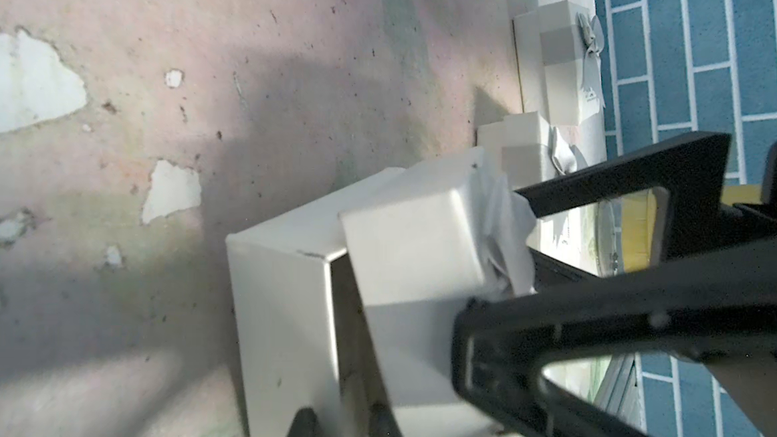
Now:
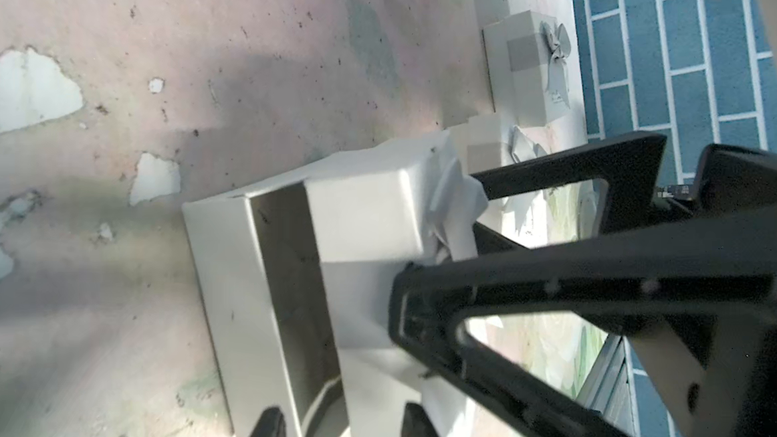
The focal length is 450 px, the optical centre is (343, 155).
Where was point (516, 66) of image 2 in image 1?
[549, 60]
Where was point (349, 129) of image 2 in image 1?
[382, 129]
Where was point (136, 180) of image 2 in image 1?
[149, 193]
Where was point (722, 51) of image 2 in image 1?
[749, 48]
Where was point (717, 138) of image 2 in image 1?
[740, 139]
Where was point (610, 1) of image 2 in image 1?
out of view
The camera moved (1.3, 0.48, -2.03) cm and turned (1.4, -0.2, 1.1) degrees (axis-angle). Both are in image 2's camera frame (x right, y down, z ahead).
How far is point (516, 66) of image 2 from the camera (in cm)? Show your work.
Same point in image 1: (549, 60)
Lens distortion: small
Without the rotation = (549, 60) rotated by (-1.4, 0.2, -1.1) degrees = (548, 67)
Shift in x = 548 - 516 = 32 px
Pixels from centre = 548 - 343 = 205 px
Depth = (focal length * move right - pixels from centre * move ahead) / shift = (450 * 1.3 - 205 * (-2.03)) / 32 = (585 - (-416.15)) / 32 = 1001.15 / 32 = 31.3 cm
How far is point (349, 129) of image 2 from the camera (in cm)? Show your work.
Same point in image 1: (382, 129)
Lens distortion: small
Without the rotation = (382, 129) rotated by (-1.4, 0.2, -1.1) degrees = (383, 139)
Shift in x = 383 - 349 = 34 px
Pixels from centre = 383 - 343 = 40 px
Depth = (focal length * move right - pixels from centre * move ahead) / shift = (450 * 1.3 - 40 * (-2.03)) / 34 = (585 - (-81.2)) / 34 = 666.2 / 34 = 19.6 cm
